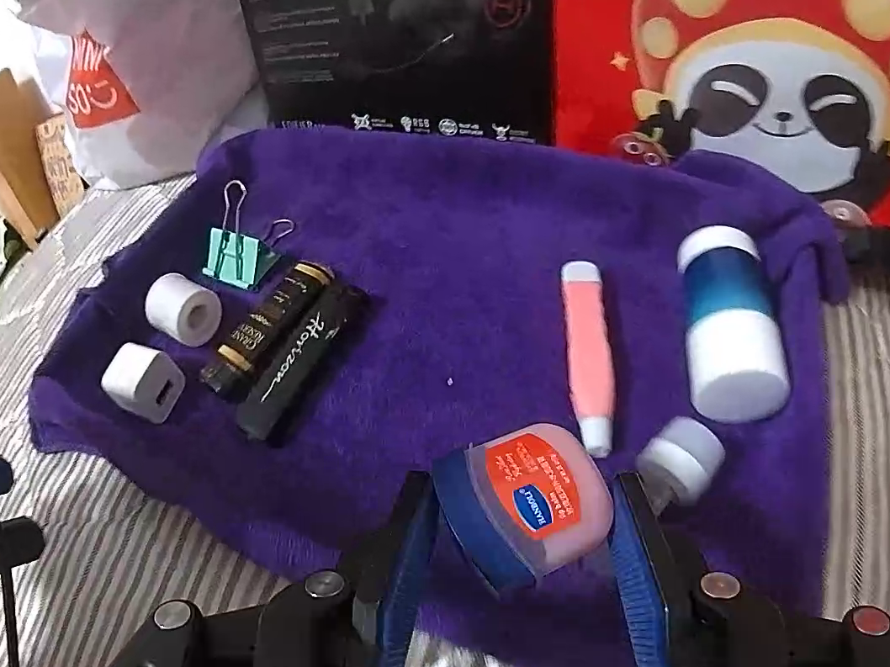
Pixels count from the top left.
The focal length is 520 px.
**Question:** Explaining to a person looking back at the camera: is the green binder clip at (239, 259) on their right or left relative to the small white cap at (687, 452)?
**Answer:** right

**Question:** In a mirrored copy of this image, which would be further left, the small white cap at (687, 452) or the green binder clip?
**Answer:** the small white cap

